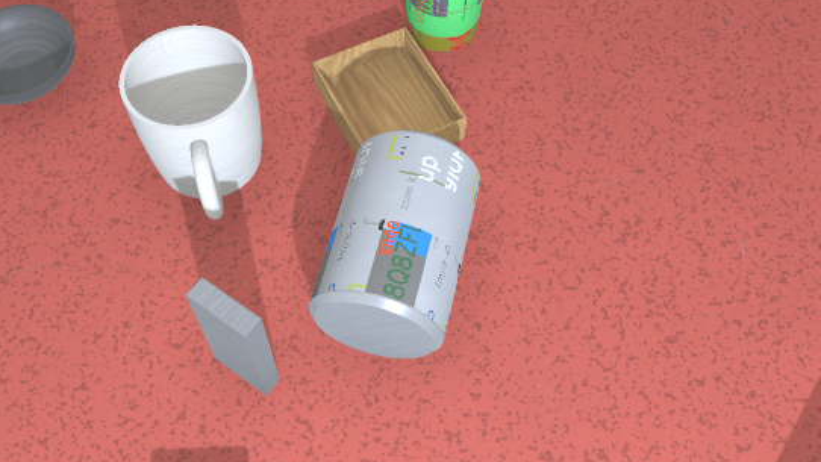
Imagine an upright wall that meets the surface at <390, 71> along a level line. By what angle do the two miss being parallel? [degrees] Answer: 90
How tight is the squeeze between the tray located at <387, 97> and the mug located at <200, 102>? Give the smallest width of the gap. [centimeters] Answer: 4.9
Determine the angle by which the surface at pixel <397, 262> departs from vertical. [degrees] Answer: 80
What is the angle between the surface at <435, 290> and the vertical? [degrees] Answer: 40
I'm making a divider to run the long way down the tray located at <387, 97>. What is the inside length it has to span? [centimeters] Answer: 8.3
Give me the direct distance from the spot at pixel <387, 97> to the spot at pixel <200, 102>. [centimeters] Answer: 12.5
